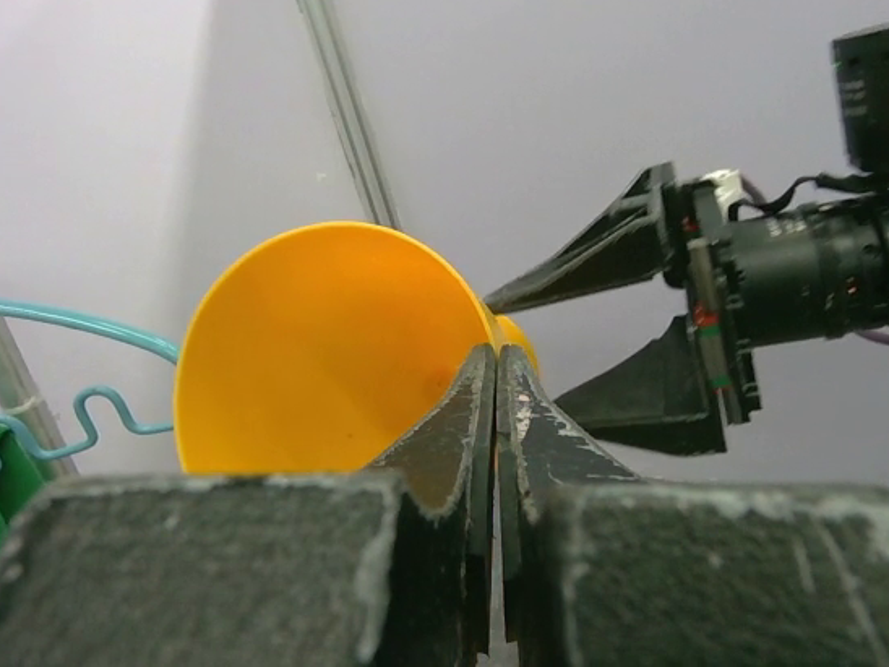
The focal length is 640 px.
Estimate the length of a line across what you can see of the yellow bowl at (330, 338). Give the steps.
Actual span ~ 8.0 cm
Edge pixels: (177, 440), (450, 268)
Span in pixels = sqrt((450 - 177)**2 + (440 - 268)**2) = 323 px
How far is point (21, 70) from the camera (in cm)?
56.5
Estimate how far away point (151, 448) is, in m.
0.627
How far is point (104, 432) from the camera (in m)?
0.594
